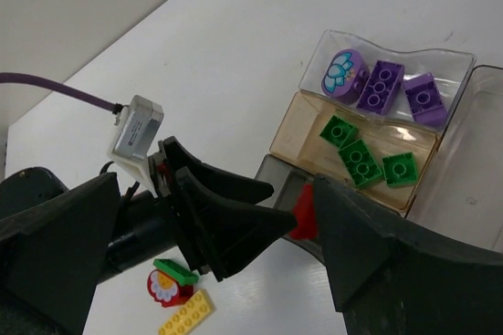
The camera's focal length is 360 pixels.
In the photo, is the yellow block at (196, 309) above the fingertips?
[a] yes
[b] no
b
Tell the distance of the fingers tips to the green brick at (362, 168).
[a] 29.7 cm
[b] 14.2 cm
a
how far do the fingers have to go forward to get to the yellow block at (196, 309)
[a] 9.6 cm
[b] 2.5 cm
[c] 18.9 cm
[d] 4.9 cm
d
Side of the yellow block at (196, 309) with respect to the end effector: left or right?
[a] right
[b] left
b
